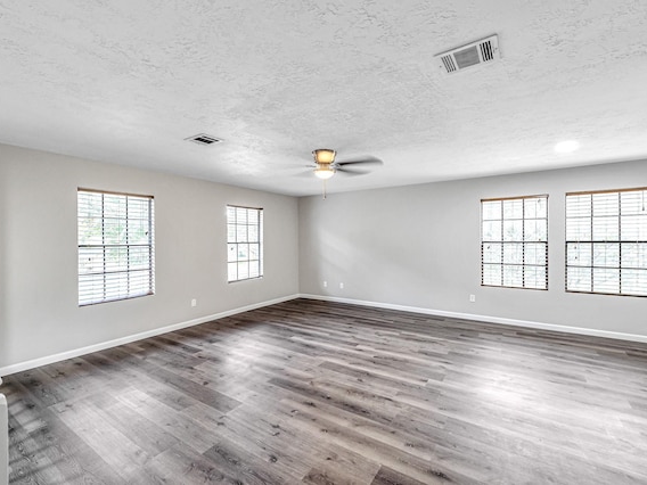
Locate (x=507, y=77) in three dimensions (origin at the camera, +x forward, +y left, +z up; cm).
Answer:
(213, -126, 113)

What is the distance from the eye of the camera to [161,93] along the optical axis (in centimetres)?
229

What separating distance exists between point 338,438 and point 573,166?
5.27 metres

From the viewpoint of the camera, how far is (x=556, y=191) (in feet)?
16.4

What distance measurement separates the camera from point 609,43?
175 cm

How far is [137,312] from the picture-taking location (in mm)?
4629

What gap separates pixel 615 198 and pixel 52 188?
7.83 meters

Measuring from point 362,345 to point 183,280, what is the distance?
10.6 ft

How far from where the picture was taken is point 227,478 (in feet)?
6.32

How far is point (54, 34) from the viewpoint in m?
1.61

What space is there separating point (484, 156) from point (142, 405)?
4.85 metres

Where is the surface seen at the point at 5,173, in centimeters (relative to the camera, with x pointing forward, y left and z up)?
(344, 362, 78)

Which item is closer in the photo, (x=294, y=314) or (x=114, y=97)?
(x=114, y=97)

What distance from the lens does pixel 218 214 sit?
5.89 metres

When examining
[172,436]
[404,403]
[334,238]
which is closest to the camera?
[172,436]

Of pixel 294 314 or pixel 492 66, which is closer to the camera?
pixel 492 66

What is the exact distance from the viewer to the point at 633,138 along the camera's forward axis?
136 inches

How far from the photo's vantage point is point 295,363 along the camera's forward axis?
12.2ft

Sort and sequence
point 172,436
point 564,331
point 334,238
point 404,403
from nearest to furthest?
point 172,436, point 404,403, point 564,331, point 334,238

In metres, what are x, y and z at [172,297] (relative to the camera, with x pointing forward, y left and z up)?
(5.11, 2.53, -0.92)

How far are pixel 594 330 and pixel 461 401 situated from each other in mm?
3415

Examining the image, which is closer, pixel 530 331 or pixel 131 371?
pixel 131 371

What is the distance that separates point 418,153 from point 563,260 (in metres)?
3.13
